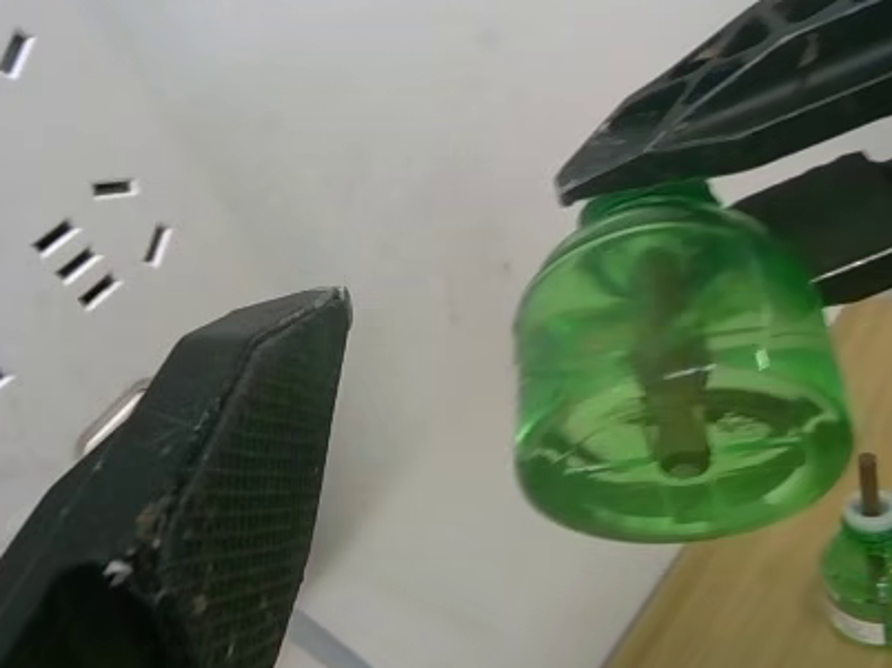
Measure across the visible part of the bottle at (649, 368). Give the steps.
Real size ≈ 3.8 cm
Edge pixels: (520, 393), (827, 335)
Apparent size = sqrt((827 - 520)^2 + (393 - 335)^2) = 312 px
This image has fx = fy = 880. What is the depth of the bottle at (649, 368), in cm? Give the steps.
Distance = focal length * real size / apparent size = 880 * 3.8 / 312 = 10.7 cm
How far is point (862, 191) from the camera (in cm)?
14.8
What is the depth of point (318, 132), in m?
0.229
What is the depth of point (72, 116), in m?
0.152
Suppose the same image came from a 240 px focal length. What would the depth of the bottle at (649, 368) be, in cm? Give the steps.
Distance = focal length * real size / apparent size = 240 * 3.8 / 312 = 2.9 cm
